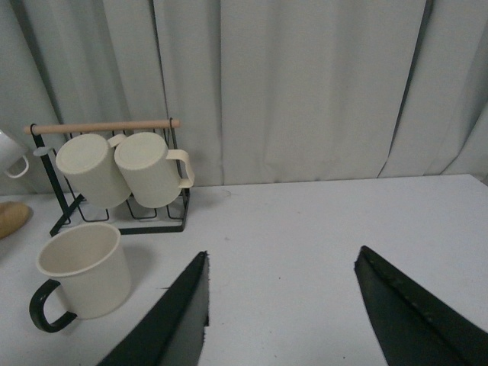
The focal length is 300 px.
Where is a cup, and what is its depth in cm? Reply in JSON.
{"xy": [84, 270], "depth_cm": 32.6}
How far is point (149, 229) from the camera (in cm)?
51.1
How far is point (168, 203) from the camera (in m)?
0.484
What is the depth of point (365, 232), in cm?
50.4
